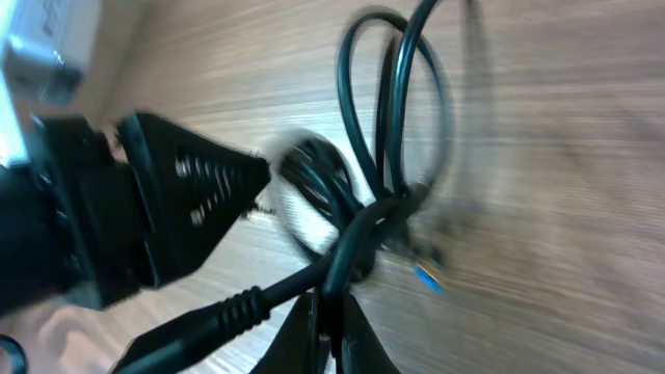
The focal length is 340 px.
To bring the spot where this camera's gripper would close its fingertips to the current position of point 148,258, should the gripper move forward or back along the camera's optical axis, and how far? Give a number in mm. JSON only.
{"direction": "forward", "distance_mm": 30}

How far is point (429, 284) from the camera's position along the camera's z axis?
24.3cm

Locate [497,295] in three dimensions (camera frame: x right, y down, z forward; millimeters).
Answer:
(110, 72, 219)

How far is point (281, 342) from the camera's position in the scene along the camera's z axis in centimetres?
6.5

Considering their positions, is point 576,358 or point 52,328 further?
point 52,328

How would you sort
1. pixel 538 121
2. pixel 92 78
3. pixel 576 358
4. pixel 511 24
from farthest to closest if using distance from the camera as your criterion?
1. pixel 92 78
2. pixel 511 24
3. pixel 538 121
4. pixel 576 358

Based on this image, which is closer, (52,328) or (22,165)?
(22,165)

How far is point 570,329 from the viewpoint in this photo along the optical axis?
0.639ft

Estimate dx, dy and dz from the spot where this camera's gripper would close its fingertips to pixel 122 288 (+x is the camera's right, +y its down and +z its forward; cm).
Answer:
(-7.4, 0.2, 2.4)

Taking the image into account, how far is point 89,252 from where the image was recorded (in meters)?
0.112

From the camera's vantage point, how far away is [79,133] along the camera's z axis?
0.113 metres

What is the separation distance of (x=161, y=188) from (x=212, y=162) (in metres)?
0.032

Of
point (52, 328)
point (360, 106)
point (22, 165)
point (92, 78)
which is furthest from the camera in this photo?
point (92, 78)

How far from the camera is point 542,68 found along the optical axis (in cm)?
24.5

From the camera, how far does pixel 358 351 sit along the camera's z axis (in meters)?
0.062

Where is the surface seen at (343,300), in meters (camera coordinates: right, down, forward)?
(0.004, 0.029, 0.085)

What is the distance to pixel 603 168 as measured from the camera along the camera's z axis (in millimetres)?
209

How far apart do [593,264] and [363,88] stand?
229mm

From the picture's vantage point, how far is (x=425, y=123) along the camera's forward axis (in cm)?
28.3

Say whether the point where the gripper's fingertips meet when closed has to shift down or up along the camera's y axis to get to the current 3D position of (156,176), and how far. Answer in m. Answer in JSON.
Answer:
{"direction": "up", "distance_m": 0.039}

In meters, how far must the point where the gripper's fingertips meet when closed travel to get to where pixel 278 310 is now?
0.230

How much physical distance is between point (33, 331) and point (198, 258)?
62.5 centimetres

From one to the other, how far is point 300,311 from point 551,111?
0.239m

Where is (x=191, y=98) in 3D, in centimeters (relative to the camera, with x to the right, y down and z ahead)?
(-20.2, -12.9, 49.3)

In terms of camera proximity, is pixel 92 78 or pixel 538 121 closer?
pixel 538 121

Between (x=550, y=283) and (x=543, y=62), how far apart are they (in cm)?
15.8

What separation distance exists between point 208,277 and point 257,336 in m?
0.093
